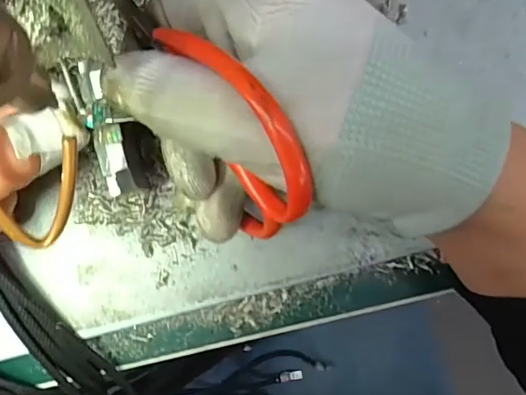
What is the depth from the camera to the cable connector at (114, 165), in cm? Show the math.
Opposite edges: (104, 124), (121, 195)
Real size parallel to the image plane ≈ 2.6 cm
Apparent size = √((121 - 104)² + (195 - 124)²) = 73 px
Focal length ≈ 490 px
Distance from the camera = focal length · real size / apparent size = 490 · 2.6 / 73 = 17.5 cm
